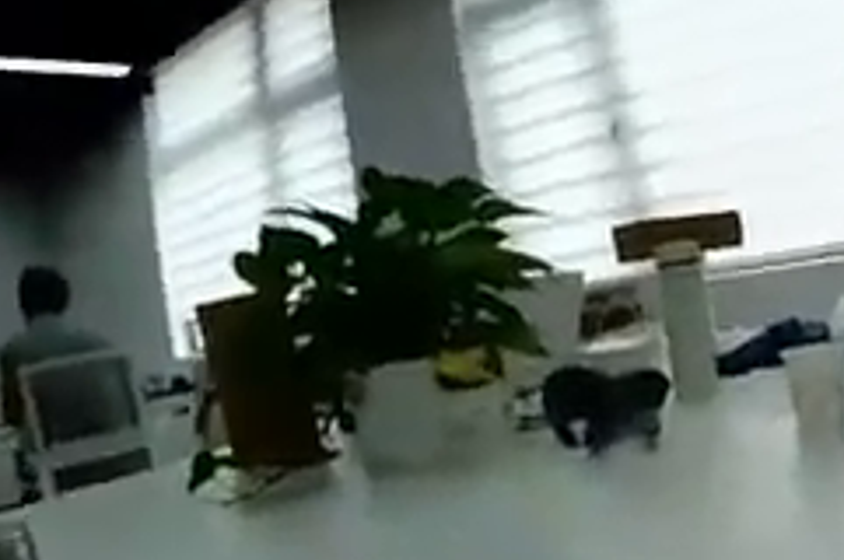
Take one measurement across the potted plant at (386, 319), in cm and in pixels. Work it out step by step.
Physical size ≈ 28.4 cm
Endpoints: (300, 370), (508, 248)
Size in pixels = √((508 − 300)² + (370 − 248)²) = 241 px
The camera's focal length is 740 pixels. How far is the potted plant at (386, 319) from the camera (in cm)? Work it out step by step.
Distance from the camera = focal length × physical size ÷ size in pixels = 740 × 28.4 ÷ 241 = 87.2 cm
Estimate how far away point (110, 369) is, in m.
2.34
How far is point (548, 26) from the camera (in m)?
2.48
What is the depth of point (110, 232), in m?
4.41
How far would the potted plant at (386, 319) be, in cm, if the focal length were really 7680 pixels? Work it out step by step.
Distance from the camera = focal length × physical size ÷ size in pixels = 7680 × 28.4 ÷ 241 = 905.0 cm
